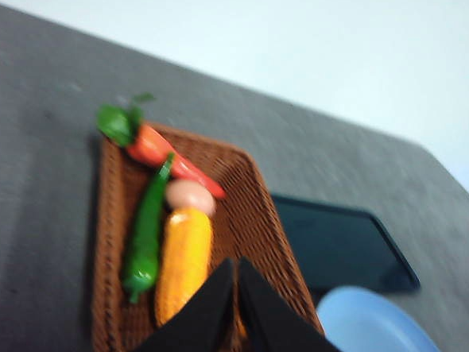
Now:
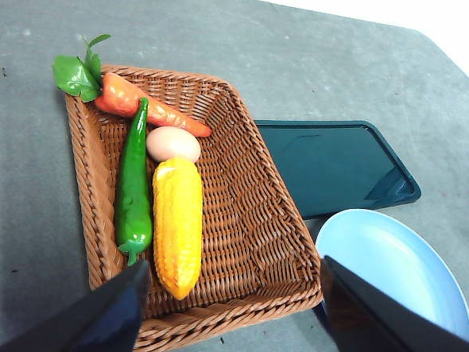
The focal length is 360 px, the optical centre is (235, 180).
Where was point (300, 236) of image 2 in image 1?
[301, 300]
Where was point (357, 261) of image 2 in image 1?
[356, 345]
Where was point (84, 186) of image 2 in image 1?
[105, 216]
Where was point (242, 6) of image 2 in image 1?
[264, 99]
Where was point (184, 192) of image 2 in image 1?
[195, 239]
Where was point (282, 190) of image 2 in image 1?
[288, 254]
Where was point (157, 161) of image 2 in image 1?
[172, 211]
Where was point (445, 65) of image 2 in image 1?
[445, 177]
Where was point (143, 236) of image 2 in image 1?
[148, 275]
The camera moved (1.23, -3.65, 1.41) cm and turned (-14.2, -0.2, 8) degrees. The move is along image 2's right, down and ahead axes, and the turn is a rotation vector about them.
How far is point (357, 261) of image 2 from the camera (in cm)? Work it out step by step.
Same point in image 1: (356, 345)
Lens distortion: small
Corrected for the turn = (356, 345) rotated by (14.2, 0.2, -8) degrees = (363, 230)
Shift in y = 230 - 261 = -31 px
Pixels from centre = 230 - 180 = 50 px
Depth = (focal length * move down - pixels from centre * move ahead) / shift = (360 * (-3.65) - 50 * 1.41) / (-31) = (-1314 - 70.5) / (-31) = -1384.5 / (-31) = 44.7 cm
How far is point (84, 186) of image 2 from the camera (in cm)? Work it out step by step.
Same point in image 1: (105, 216)
Lens distortion: small
Corrected for the turn = (105, 216) rotated by (14.2, 0.2, -8) degrees = (106, 144)
Shift in y = 144 - 186 = -42 px
Pixels from centre = 144 - 180 = -36 px
Depth = (focal length * move down - pixels from centre * move ahead) / shift = (360 * (-3.65) - (-36) * 1.41) / (-42) = (-1314 - (-50.76)) / (-42) = -1263.24 / (-42) = 30.1 cm
